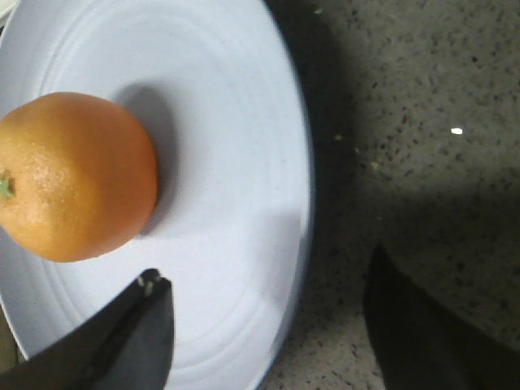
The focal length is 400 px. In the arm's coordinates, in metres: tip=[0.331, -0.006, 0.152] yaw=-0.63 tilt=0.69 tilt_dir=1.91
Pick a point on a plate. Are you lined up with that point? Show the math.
Plate: at (201, 68)
Going straight down, the gripper lands at: (289, 286)
Gap right in the picture ≈ -0.053 m
Gap up in the picture ≈ 0.084 m
Picture right, in the arm's axes = (cos(yaw), sin(yaw)) = (cos(-0.63), sin(-0.63)) = (0.808, -0.589)
Picture up, in the arm's axes = (-sin(yaw), cos(yaw)) = (0.589, 0.808)
Move = gap right * picture right + gap up * picture up = -0.053 * (0.808, -0.589) + 0.084 * (0.589, 0.808) = (0.007, 0.099) m
New position = tip + move = (0.331, -0.006) + (0.007, 0.099) = (0.338, 0.093) m
Distance to move = sqrt(0.007^2 + 0.099^2) = 0.099 m
Lined up (within 0.02 m)? 0.099 >= 0.02, so no
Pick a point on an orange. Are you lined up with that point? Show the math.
Orange: at (78, 162)
Going straight down, the gripper lands at: (289, 286)
Gap right in the picture ≈ -0.075 m
Gap up in the picture ≈ 0.042 m
Picture right, in the arm's axes = (cos(yaw), sin(yaw)) = (cos(-0.63), sin(-0.63)) = (0.808, -0.589)
Picture up, in the arm's axes = (-sin(yaw), cos(yaw)) = (0.589, 0.808)
Move = gap right * picture right + gap up * picture up = -0.075 * (0.808, -0.589) + 0.042 * (0.589, 0.808) = (-0.036, 0.078) m
New position = tip + move = (0.331, -0.006) + (-0.036, 0.078) = (0.295, 0.072) m
Distance to move = sqrt((-0.036)^2 + 0.078^2) = 0.086 m
Lined up (within 0.02 m)? 0.086 >= 0.02, so no
